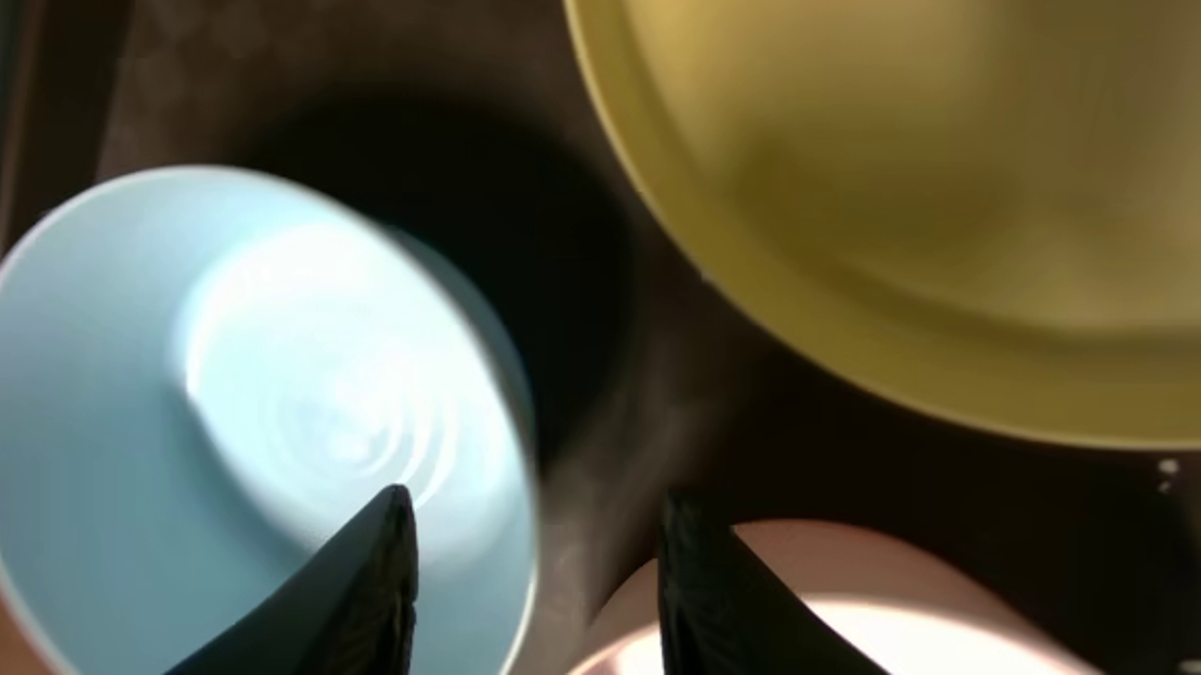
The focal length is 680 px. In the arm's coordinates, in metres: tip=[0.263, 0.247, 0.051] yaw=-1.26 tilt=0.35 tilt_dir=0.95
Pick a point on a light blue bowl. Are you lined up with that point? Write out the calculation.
Light blue bowl: pixel (171, 455)
Going straight down, the gripper lands at: (588, 410)
Offset right in the image ≈ -0.105 m
Offset up in the image ≈ -0.018 m
Image right, in the arm's axes = (cos(yaw), sin(yaw)) = (cos(-1.26), sin(-1.26)) = (0.306, -0.952)
Image up, in the arm's axes = (-sin(yaw), cos(yaw)) = (0.952, 0.306)
Move = offset right · image right + offset up · image up = -0.105 · (0.306, -0.952) + (-0.018) · (0.952, 0.306) = (-0.049, 0.094) m
New position = tip + move = (0.263, 0.247) + (-0.049, 0.094) = (0.214, 0.341) m
Distance to move = √((-0.049)² + 0.094²) = 0.106 m
Lined up (within 0.02 m)? 0.106 ≥ 0.02, so no
